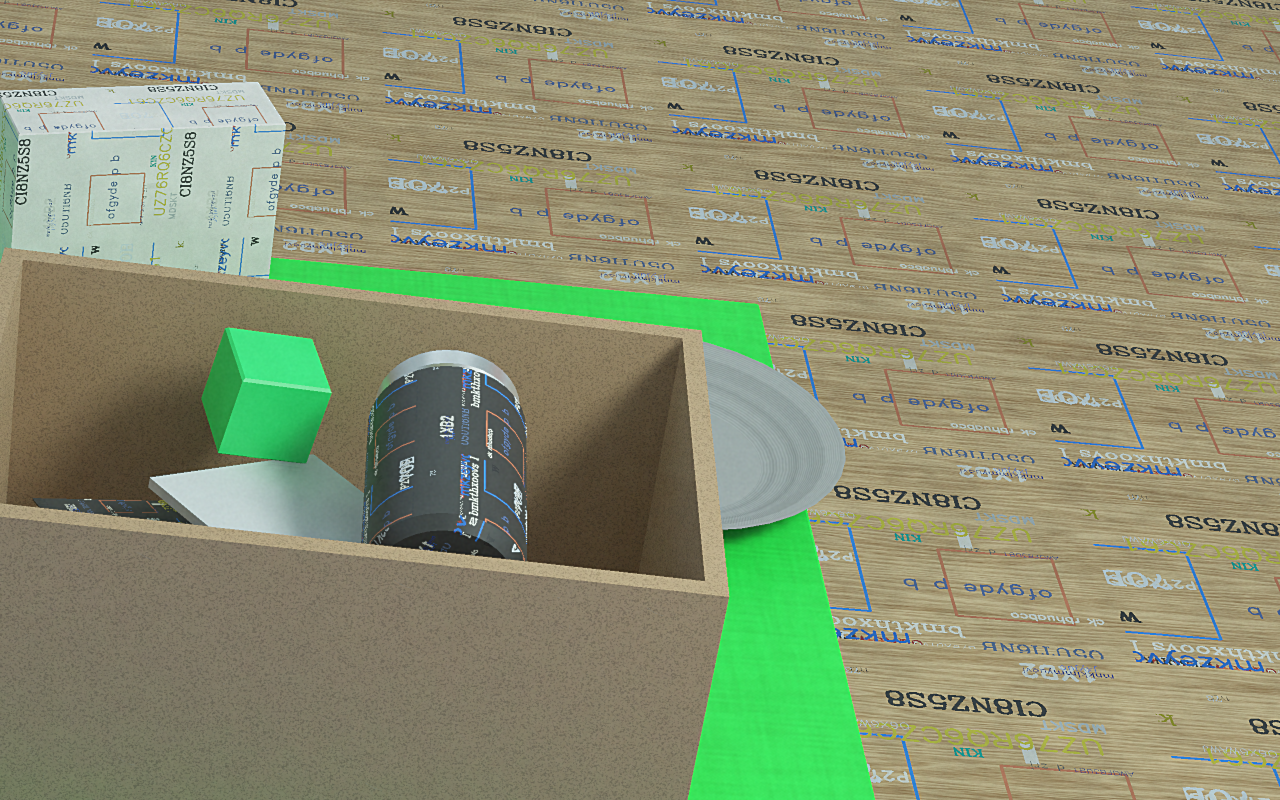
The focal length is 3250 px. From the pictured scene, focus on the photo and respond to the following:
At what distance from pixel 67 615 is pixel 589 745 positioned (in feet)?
0.863

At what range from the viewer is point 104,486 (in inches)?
71.31

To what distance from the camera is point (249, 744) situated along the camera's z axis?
1.598 metres

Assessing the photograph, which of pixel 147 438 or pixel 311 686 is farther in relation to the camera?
pixel 147 438

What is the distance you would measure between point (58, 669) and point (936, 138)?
2.729 m

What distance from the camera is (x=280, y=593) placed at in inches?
61.14

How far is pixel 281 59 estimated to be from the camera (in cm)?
407.6

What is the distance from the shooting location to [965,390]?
142.45 inches

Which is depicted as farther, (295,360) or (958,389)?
(958,389)

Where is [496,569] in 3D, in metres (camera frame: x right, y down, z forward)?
(-0.069, 0.081, 1.552)

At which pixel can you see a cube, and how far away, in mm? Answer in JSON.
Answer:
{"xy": [265, 395], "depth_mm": 1699}

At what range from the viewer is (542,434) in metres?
1.804

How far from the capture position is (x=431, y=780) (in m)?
1.613

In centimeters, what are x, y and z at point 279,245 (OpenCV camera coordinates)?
(-40.6, -17.4, 365.9)

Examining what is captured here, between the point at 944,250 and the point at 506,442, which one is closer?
the point at 506,442

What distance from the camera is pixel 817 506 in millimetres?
3358

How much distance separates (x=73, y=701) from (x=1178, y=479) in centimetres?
212.4

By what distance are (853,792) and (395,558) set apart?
38.4 cm
